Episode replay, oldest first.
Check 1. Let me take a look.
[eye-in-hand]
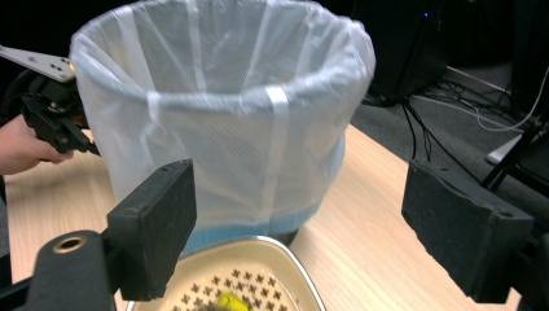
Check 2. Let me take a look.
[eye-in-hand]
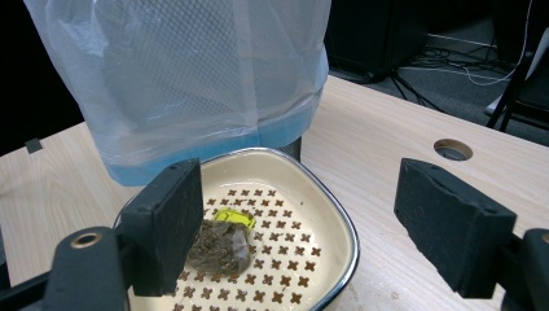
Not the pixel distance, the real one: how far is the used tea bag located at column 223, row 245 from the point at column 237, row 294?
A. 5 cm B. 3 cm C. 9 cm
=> B
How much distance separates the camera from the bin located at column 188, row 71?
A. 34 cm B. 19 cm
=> B
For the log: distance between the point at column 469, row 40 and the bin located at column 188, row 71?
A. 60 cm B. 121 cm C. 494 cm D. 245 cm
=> D
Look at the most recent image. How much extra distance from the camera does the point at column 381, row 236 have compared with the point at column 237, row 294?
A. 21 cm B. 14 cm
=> B
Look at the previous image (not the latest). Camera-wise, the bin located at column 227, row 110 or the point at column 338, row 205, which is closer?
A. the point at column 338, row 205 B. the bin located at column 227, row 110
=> B
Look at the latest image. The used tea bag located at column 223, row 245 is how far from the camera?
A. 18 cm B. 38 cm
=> A
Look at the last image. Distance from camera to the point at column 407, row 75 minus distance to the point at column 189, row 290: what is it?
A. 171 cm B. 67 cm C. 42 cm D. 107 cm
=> A
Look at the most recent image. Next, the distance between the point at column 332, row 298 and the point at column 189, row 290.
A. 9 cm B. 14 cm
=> A
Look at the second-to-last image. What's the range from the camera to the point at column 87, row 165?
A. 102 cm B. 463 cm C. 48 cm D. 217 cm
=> C
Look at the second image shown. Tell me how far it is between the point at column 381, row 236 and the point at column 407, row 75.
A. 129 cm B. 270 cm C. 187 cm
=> C
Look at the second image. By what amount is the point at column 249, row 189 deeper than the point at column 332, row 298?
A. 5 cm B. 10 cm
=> B
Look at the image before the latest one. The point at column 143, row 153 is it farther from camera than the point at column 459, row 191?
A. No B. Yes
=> B
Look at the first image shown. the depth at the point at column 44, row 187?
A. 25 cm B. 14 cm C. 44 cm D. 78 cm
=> C
